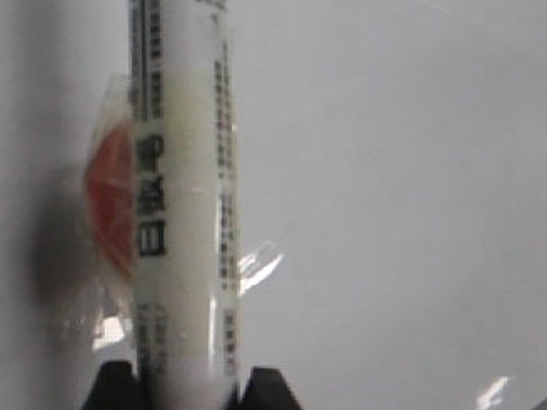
How far off is the point at 461,382 from the point at 62,344, in inches?
5.2

For the point at 170,170 and the point at 30,254, which is farther from the camera?
point at 30,254

Which is more close to camera, the point at 62,344 or the point at 461,382?
point at 62,344

More than 10 inches between the camera and the point at 54,295? Yes or no?
No

distance from camera to the point at 347,117, in inches?
8.7

